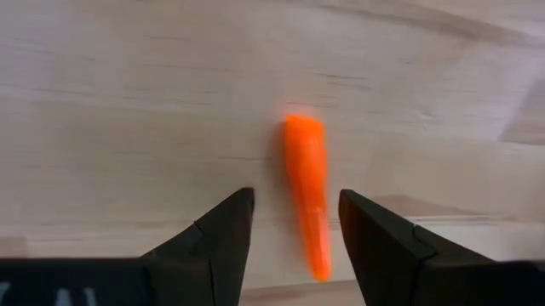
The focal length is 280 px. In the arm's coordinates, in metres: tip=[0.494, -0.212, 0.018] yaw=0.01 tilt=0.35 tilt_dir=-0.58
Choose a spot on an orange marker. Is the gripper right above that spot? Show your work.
Orange marker: at (309, 191)
Going straight down, the gripper lands at: (299, 203)
Gap right in the image ≈ 0.002 m
Gap up in the image ≈ 0.007 m
Image right, in the arm's axes = (cos(yaw), sin(yaw)) = (cos(0.01), sin(0.01)) = (1.000, 0.010)
Image up, in the arm's axes = (-sin(yaw), cos(yaw)) = (-0.010, 1.000)
Move = gap right × image right + gap up × image up = 0.002 × (1.000, 0.010) + 0.007 × (-0.010, 1.000) = (0.002, 0.007) m
Target = tip + move = (0.494, -0.212) + (0.002, 0.007) = (0.496, -0.205) m
Length of the move = √(0.002² + 0.007²) = 0.007 m
Lined up (within 0.02 m)? 0.007 < 0.02, so yes
